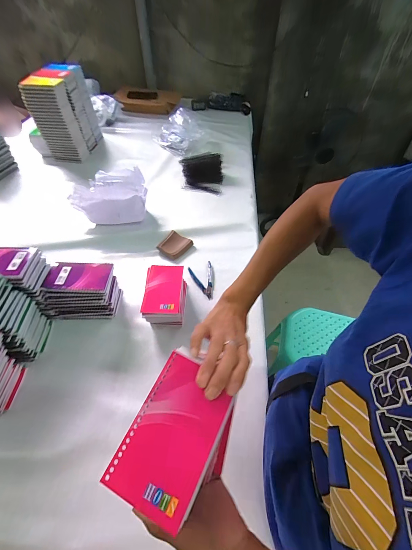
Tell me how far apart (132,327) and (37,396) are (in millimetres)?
229

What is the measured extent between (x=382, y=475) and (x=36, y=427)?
569 mm

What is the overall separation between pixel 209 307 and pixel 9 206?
1.016 metres

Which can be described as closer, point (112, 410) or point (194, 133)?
point (112, 410)

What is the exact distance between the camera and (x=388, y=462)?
0.183 m

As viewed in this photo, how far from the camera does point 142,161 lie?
1.188m

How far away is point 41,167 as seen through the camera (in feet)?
3.774

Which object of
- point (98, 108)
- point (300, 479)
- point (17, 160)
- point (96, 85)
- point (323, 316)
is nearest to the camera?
point (300, 479)

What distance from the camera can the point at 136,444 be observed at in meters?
0.237

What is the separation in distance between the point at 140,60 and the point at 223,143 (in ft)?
4.453

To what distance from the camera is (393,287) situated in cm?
23.4

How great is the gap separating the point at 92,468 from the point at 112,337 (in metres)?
0.250

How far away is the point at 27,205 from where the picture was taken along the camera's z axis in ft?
3.538

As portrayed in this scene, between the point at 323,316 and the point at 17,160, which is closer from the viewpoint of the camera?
the point at 323,316

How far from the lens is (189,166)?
3.194ft

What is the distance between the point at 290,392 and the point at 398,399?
0.210 meters

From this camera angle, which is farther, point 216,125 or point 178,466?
point 216,125

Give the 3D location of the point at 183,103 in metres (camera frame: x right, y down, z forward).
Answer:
(-0.156, -1.207, 1.712)

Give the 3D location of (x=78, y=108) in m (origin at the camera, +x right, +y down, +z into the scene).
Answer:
(-0.585, -0.764, 1.119)

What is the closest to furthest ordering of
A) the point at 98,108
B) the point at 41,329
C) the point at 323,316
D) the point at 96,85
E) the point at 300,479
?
the point at 300,479 < the point at 41,329 < the point at 323,316 < the point at 98,108 < the point at 96,85

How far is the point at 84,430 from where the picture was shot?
476mm

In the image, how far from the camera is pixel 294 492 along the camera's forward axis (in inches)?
12.21

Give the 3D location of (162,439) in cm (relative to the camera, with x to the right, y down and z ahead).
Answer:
(-4.3, 16.3, 24.0)
